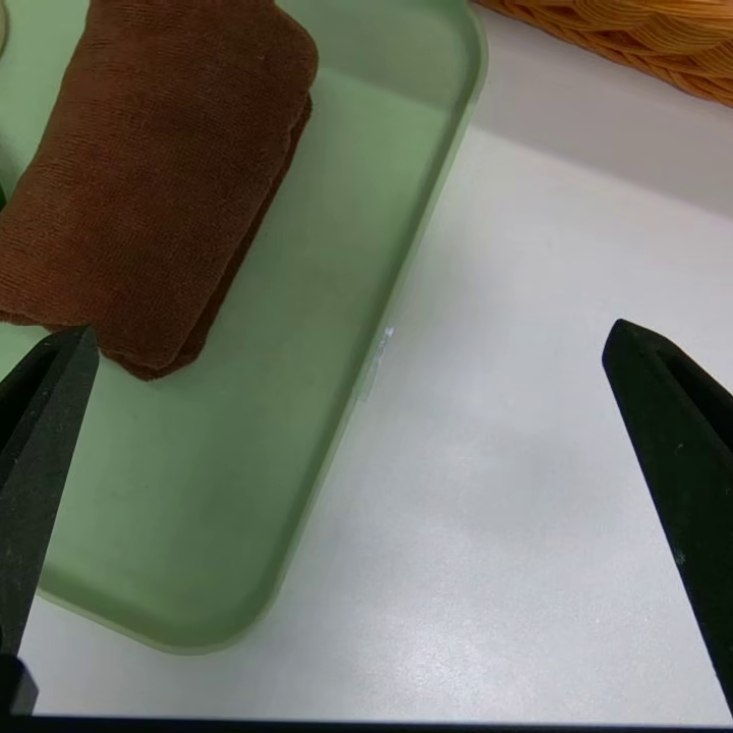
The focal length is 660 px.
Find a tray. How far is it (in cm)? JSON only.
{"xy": [207, 441], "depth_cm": 25.2}
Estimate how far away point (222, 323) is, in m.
0.255
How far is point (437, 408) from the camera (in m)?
0.251
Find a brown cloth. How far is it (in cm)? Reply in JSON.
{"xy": [111, 252], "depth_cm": 20.2}
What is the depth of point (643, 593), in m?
0.242
